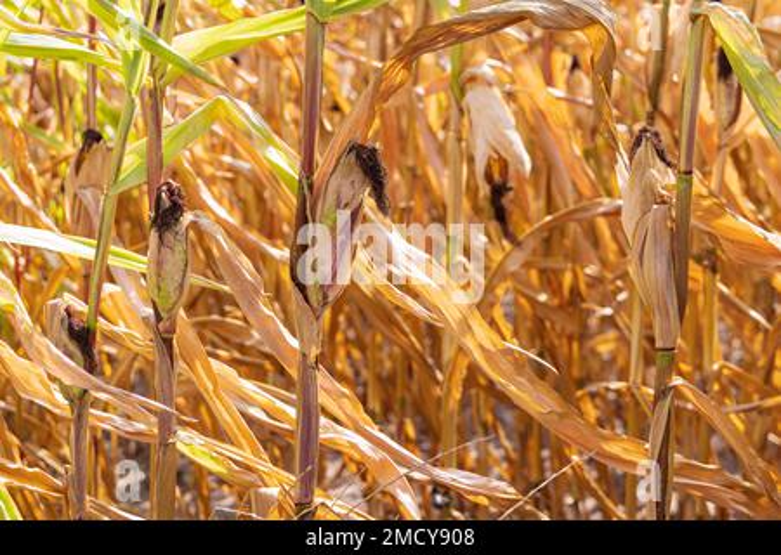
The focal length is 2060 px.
Give me the range from the camera to the dried corn husk @ <651, 235>.
Answer:
2.29 metres
Tell me the distance from the viewpoint to point <311, 203>.
Answer:
2.13 metres
Depth estimate for the green corn leaf @ <198, 129>, please.
Answer:
2.28 metres
What's the depth to point <677, 280>?
Answer:
2.34 metres
distance from camera to point <601, 85>?
Answer:
2.21 metres
